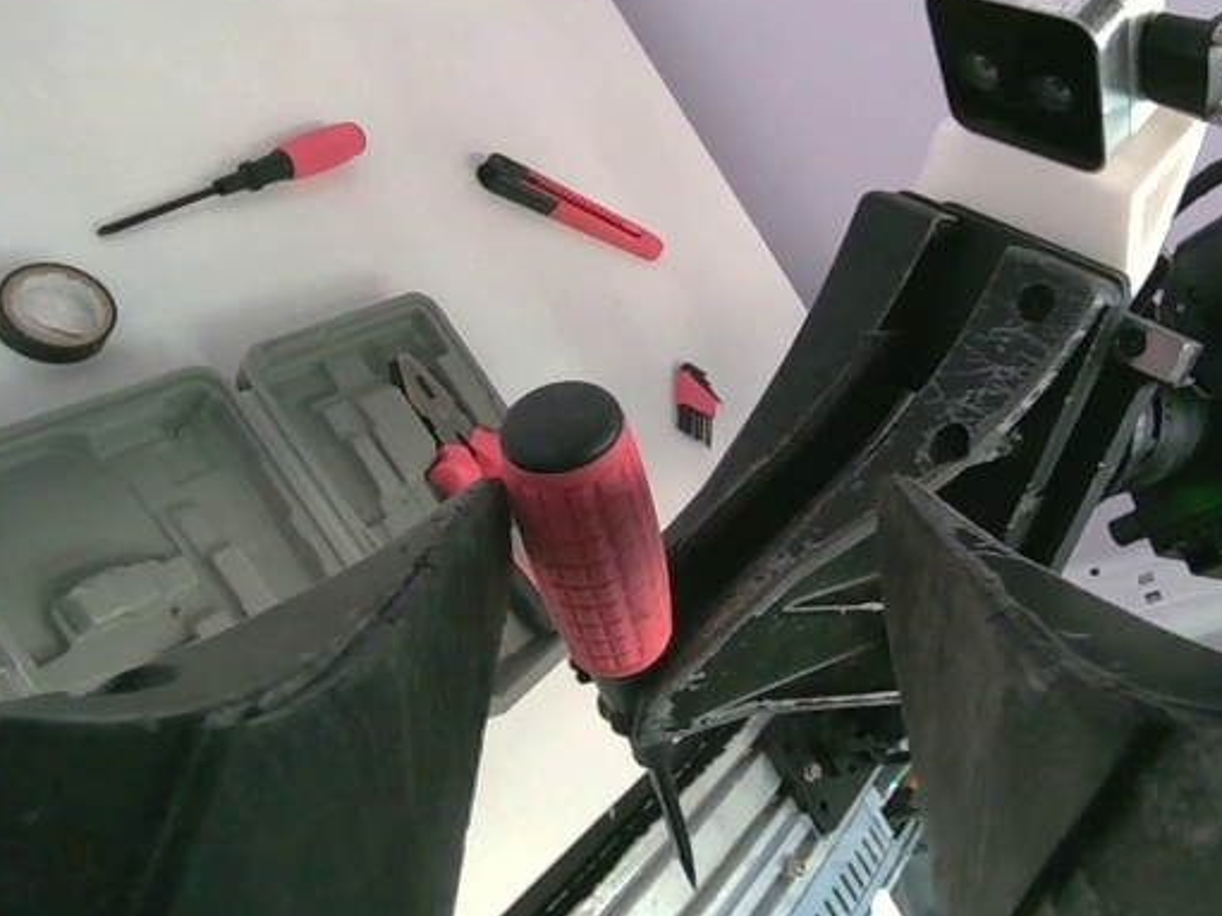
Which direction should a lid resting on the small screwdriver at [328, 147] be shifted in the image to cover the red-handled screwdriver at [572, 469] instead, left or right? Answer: Right.
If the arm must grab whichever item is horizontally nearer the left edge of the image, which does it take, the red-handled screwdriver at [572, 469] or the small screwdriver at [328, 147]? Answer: The small screwdriver.
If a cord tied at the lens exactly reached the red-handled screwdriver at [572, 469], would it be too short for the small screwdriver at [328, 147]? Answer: Yes.
